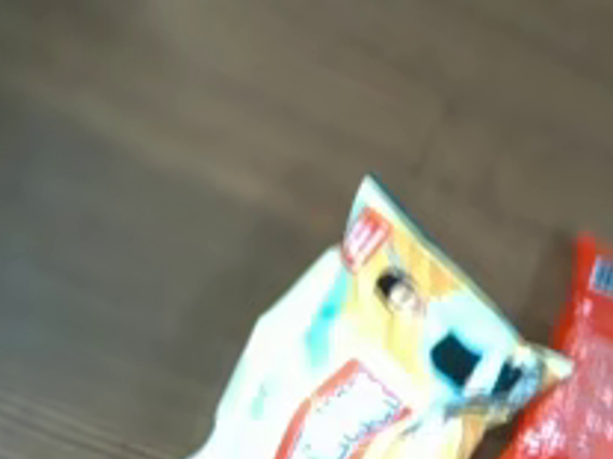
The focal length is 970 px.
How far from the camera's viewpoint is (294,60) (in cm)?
48.8

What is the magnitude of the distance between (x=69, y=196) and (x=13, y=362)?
0.08 meters

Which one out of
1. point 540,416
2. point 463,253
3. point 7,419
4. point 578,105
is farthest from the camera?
point 578,105

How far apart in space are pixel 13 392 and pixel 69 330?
0.03m

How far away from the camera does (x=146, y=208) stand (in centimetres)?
45.4

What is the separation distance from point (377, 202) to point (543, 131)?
0.416 ft

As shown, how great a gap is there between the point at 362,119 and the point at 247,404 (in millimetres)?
161

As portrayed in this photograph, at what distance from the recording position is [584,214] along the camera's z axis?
51.0 cm

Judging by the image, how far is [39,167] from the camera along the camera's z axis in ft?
1.47

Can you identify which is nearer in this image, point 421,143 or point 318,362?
point 318,362

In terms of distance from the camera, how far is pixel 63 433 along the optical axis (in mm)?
426

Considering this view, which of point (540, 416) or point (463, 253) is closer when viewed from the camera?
point (540, 416)

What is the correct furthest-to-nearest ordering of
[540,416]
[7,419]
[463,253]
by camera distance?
[463,253] > [540,416] > [7,419]

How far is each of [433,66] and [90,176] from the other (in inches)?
7.28

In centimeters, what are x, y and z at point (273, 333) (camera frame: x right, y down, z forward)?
(-1.3, 4.5, 42.6)

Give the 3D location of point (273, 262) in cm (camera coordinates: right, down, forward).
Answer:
(-1.4, 1.6, 46.4)

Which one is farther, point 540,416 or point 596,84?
point 596,84

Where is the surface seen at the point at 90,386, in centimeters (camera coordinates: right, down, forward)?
(-9.3, 6.9, 43.3)

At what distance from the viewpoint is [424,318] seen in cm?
42.5

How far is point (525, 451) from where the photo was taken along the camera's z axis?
44.9 cm

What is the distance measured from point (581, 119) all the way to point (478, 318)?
0.504 ft

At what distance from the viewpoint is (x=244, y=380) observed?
415 mm

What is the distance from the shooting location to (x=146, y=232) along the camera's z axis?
1.484ft
